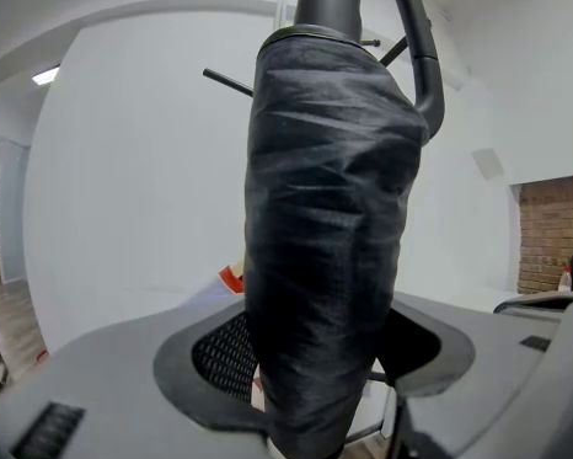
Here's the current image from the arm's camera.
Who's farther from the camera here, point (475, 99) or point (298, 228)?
I'd go with point (475, 99).
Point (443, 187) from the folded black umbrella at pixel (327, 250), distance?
Straight line: 103.9 cm.
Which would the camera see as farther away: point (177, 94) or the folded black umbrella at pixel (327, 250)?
Point (177, 94) is further.
